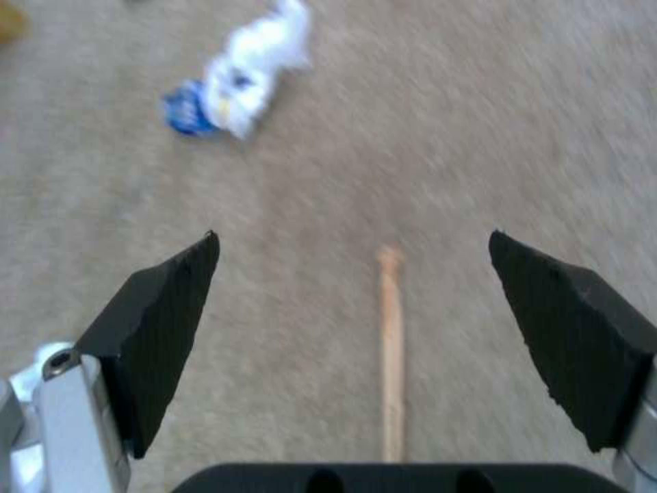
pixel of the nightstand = not in the image
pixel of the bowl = no bowl visible
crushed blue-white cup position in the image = (233, 89)
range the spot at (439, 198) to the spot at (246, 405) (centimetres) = 24
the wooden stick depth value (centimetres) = 29
